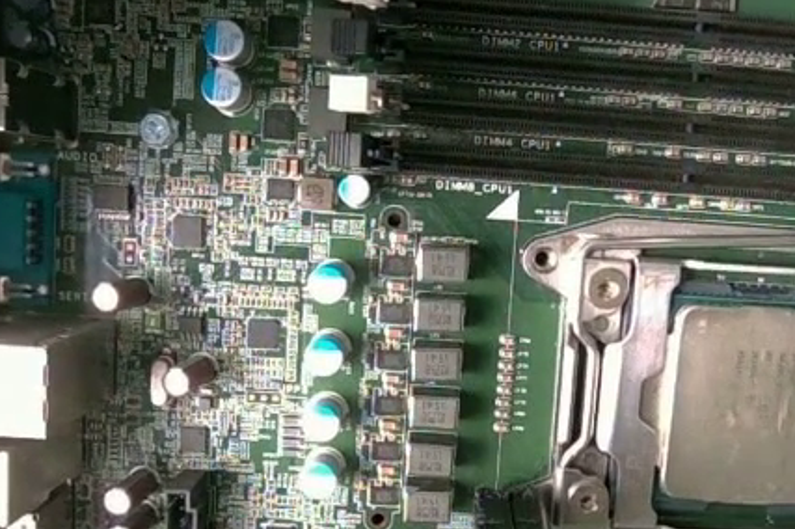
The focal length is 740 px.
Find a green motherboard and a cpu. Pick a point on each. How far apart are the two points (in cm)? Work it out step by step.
Green motherboard: at (252, 360), depth ≈ 16.3 cm
Cpu: at (754, 403), depth ≈ 15.9 cm
Gap across the image ≈ 11.0 cm
Depth gap = 16.3 - 15.9 = 0.4 cm
Total distance = sqrt(gap across the image^2 + depth gap^2) = sqrt(11.0^2 + 0.4^2) = 11.0 cm
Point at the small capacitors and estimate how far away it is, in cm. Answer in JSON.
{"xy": [324, 367], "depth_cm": 15.6}
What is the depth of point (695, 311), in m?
0.157
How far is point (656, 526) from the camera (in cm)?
16.4
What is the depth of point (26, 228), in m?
0.151
